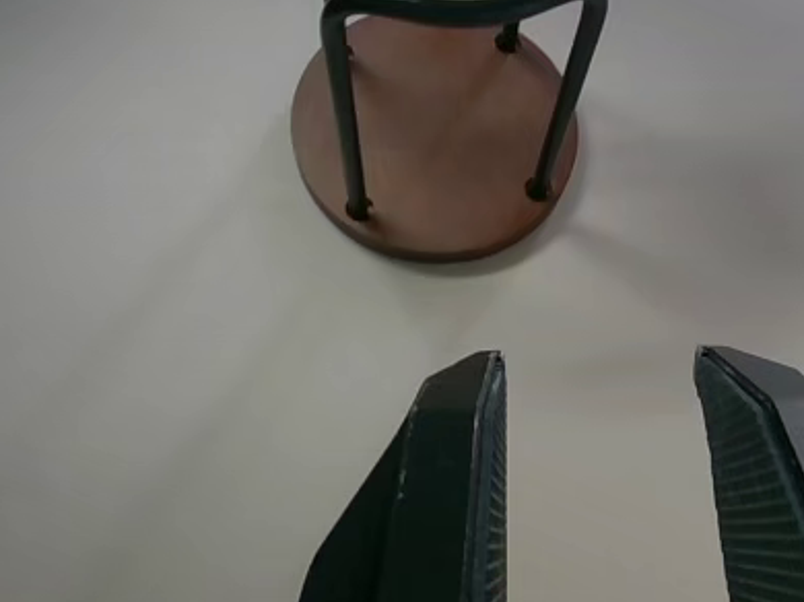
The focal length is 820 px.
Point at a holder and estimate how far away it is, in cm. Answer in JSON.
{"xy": [425, 102], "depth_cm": 30.4}
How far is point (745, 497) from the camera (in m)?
0.08
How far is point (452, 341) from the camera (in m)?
0.28
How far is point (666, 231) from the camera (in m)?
0.30
